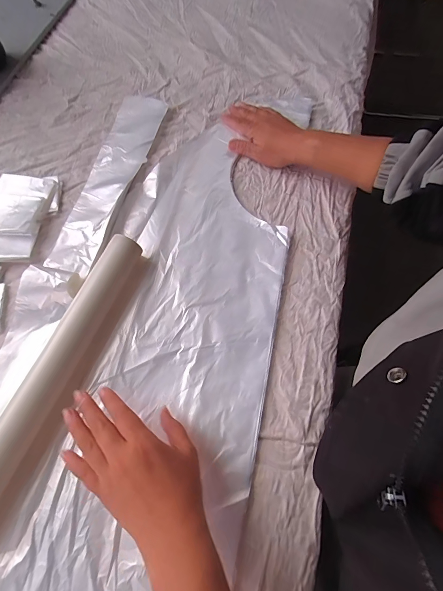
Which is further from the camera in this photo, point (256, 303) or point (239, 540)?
point (256, 303)

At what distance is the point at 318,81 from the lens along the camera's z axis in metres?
0.529

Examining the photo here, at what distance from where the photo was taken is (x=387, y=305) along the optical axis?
71.6 centimetres

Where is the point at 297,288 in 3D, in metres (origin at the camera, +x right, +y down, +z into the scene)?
(0.097, -0.009, 0.399)

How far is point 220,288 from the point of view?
1.284ft

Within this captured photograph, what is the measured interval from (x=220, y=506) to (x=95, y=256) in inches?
12.63

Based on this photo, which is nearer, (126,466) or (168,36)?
(126,466)

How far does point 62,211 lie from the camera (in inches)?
17.58

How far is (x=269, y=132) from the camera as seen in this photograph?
0.448 m

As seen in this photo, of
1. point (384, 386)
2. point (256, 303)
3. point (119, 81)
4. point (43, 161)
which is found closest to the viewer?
point (384, 386)

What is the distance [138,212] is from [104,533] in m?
0.373

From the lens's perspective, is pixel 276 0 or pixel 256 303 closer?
pixel 256 303

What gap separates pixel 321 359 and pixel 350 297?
1.408 feet

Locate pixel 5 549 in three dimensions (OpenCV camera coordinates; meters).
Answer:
(-0.200, 0.235, 0.289)

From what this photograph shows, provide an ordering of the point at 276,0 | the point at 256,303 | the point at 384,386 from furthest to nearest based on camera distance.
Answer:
the point at 276,0
the point at 256,303
the point at 384,386

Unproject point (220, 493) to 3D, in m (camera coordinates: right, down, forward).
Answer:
(-0.001, 0.198, 0.313)

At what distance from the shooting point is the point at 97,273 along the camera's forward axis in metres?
0.378

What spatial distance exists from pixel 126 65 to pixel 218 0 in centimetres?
25.7

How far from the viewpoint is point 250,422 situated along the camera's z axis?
0.335 metres

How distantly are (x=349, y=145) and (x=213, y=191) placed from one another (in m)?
0.185

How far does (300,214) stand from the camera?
1.445ft

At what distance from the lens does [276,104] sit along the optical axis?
50.7 centimetres

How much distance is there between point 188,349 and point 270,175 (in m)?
0.284
